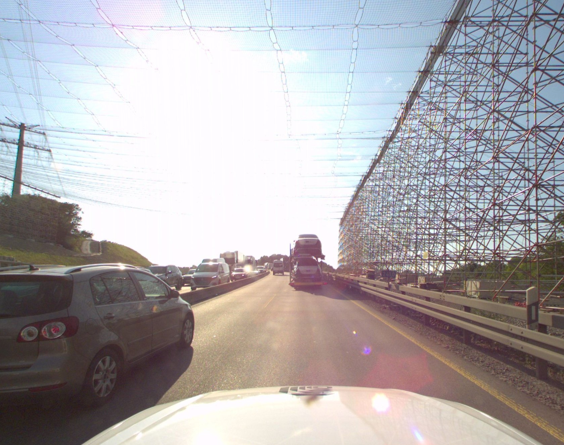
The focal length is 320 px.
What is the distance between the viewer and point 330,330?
7.40 meters

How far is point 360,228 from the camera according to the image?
178ft

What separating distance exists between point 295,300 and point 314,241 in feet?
23.5

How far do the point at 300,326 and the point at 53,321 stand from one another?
228 inches

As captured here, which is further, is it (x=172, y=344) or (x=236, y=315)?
(x=236, y=315)

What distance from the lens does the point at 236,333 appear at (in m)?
7.26

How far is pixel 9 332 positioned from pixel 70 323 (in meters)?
0.51

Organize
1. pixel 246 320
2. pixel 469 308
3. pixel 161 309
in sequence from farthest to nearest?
pixel 246 320 > pixel 469 308 > pixel 161 309

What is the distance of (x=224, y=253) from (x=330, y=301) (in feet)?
115

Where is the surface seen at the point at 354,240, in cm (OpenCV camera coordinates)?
(1421, 329, 6176)

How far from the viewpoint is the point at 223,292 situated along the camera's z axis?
19624 mm

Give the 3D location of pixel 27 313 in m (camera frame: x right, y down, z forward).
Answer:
(-2.16, 0.77, 2.83)

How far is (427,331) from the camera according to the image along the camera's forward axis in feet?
22.9

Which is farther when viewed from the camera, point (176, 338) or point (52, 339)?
point (176, 338)

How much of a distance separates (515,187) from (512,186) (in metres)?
0.19

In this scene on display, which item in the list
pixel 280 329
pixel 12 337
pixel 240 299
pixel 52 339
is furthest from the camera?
pixel 240 299

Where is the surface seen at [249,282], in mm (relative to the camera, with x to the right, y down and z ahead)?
(-2996, 5487, 30174)

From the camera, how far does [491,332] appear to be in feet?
15.1

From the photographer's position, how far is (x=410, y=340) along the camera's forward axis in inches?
240

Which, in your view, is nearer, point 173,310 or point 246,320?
point 173,310

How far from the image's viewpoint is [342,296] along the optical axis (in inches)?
625

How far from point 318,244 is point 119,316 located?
17409 millimetres

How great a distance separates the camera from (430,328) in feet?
24.0
